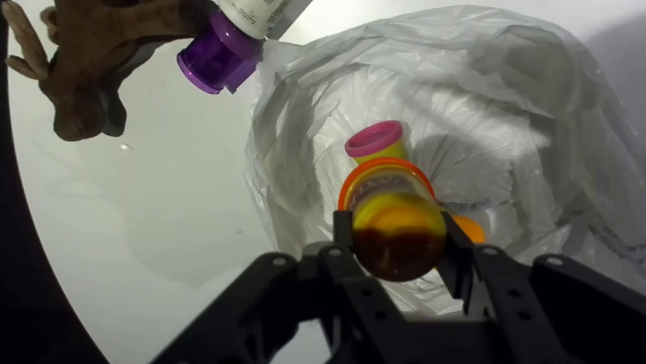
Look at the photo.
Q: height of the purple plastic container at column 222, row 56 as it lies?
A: Approx. 1.9 inches.
